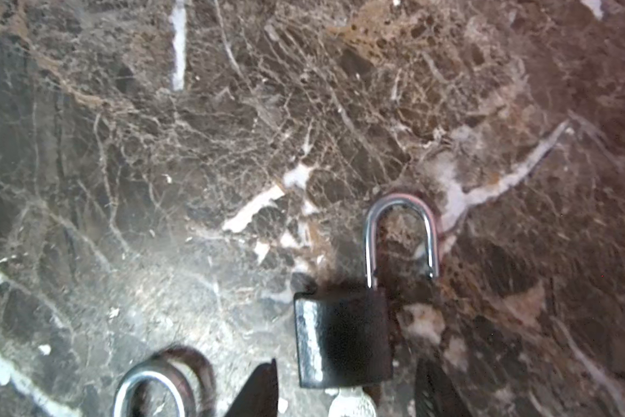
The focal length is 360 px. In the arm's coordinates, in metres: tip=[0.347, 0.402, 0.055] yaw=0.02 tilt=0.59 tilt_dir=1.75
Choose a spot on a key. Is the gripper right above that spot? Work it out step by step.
Key: pixel (353, 415)
Spot straight below the gripper: (347, 350)
Offset right in the picture ≈ 0.002 m
Offset up in the picture ≈ -0.023 m
Picture right, in the arm's axes = (cos(yaw), sin(yaw)) = (cos(0.02), sin(0.02)) = (1.000, 0.020)
Picture up, in the arm's axes = (-sin(yaw), cos(yaw)) = (-0.020, 1.000)
Move = offset right · picture right + offset up · picture up = 0.002 · (1.000, 0.020) + (-0.023) · (-0.020, 1.000) = (0.002, -0.023) m
New position = tip + move = (0.347, 0.402) + (0.002, -0.023) = (0.349, 0.379) m
Length of the move = √(0.002² + (-0.023)²) = 0.023 m
Lined up (within 0.02 m)? 0.023 ≥ 0.02, so no
